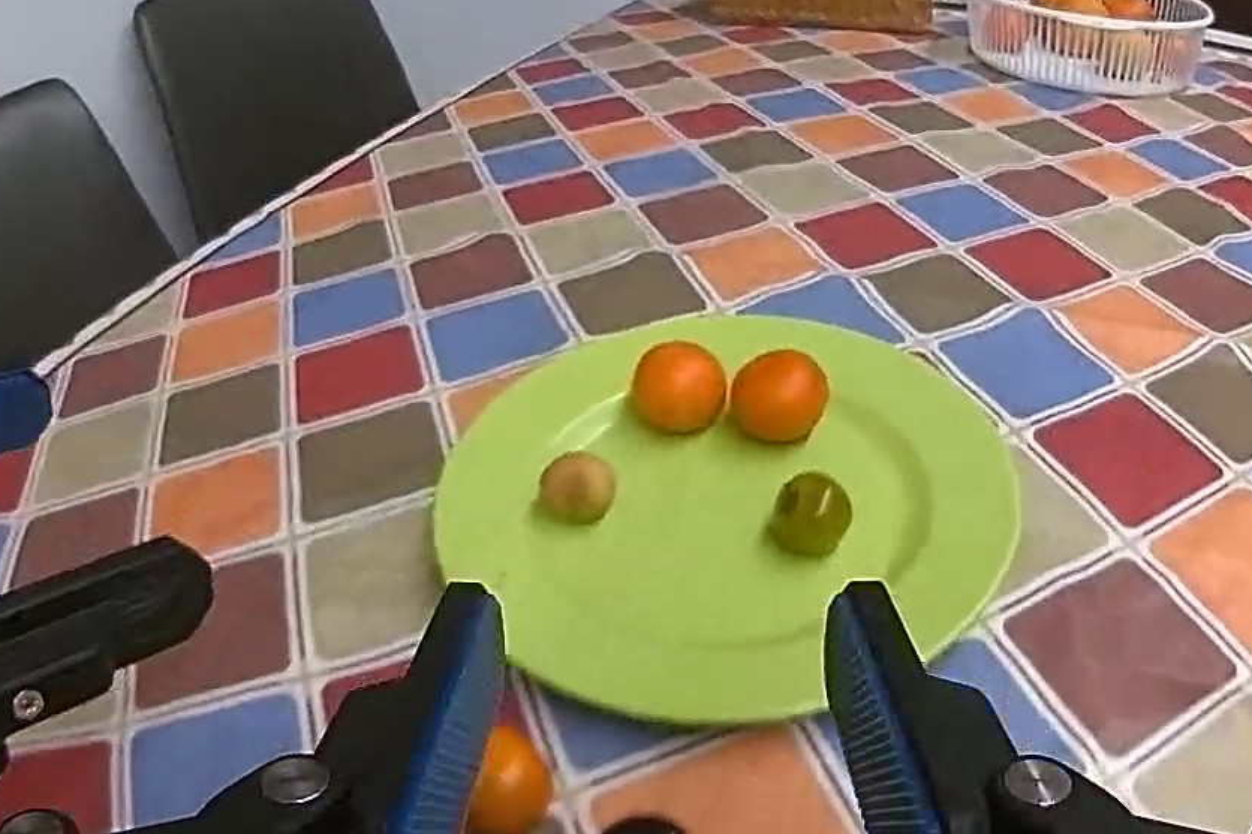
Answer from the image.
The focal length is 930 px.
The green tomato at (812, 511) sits 32 cm from the camera.
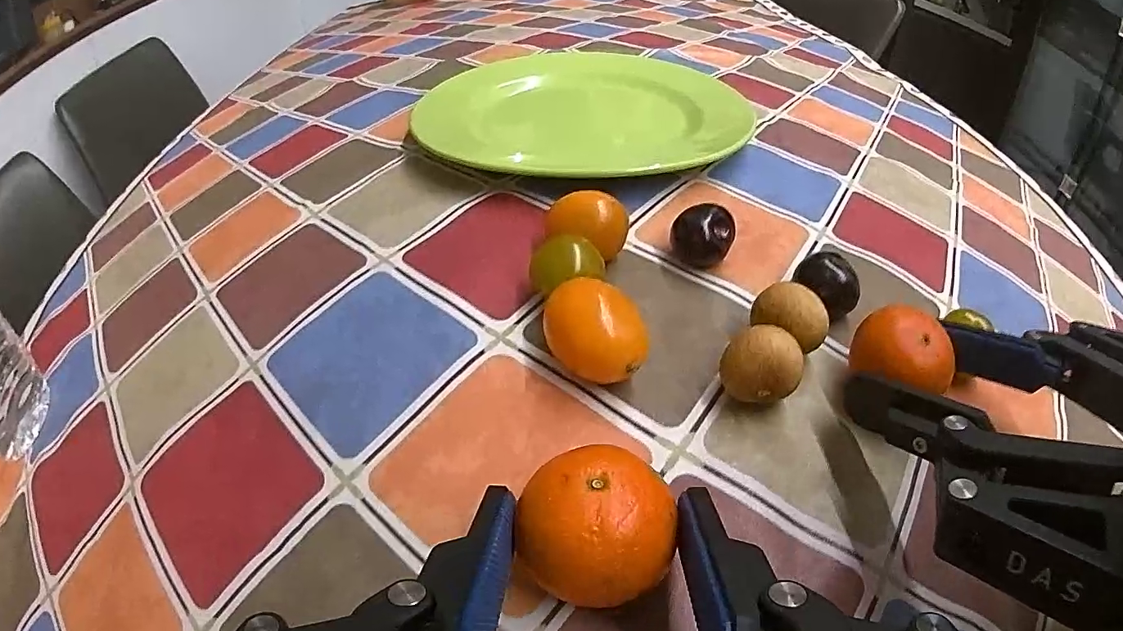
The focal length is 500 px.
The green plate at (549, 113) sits 30 cm from the camera.
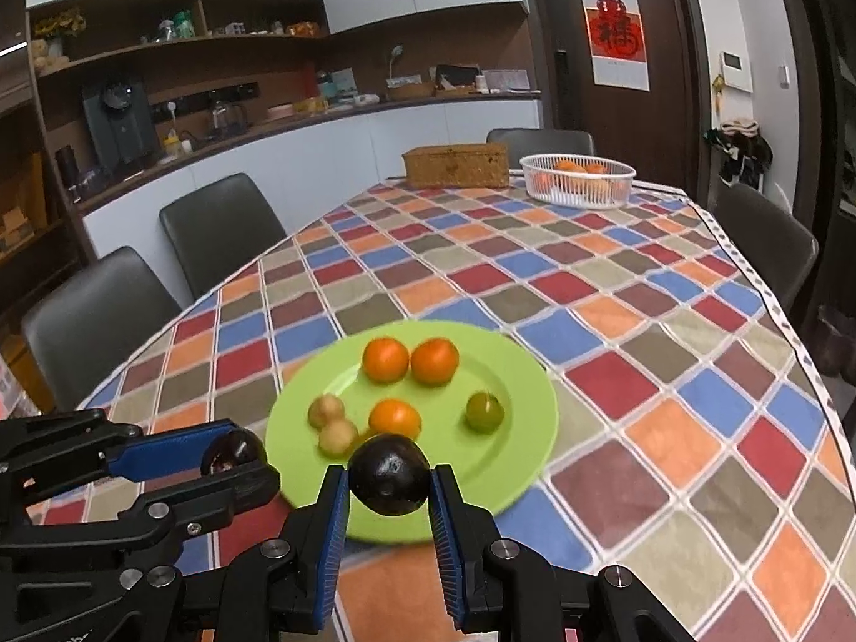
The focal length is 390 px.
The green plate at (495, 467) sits 24 cm from the camera.
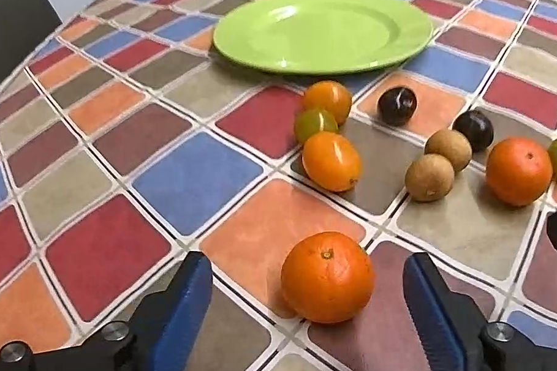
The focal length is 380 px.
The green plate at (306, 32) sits 38 cm from the camera.
